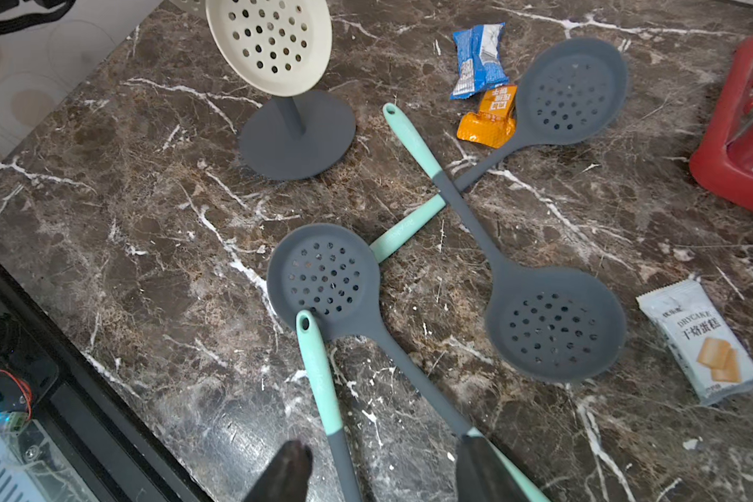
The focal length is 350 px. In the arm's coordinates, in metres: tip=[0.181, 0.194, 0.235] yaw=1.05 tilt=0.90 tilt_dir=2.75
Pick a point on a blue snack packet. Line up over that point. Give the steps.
Blue snack packet: pixel (482, 74)
Where the gripper would land: (426, 436)
Gap right in the picture ≈ 0.075 m
Gap up in the picture ≈ 0.334 m
Picture right, in the arm's axes = (cos(yaw), sin(yaw)) = (cos(1.05), sin(1.05)) = (0.498, 0.867)
Picture up, in the arm's axes = (-sin(yaw), cos(yaw)) = (-0.867, 0.498)
Move = gap right * picture right + gap up * picture up = 0.075 * (0.498, 0.867) + 0.334 * (-0.867, 0.498) = (-0.252, 0.231) m
New position = tip + move = (0.181, 0.194) + (-0.252, 0.231) = (-0.071, 0.425) m
Length of the move = sqrt((-0.252)^2 + 0.231^2) = 0.342 m
Lined up before moving (within 0.02 m)? 0.342 >= 0.02, so no
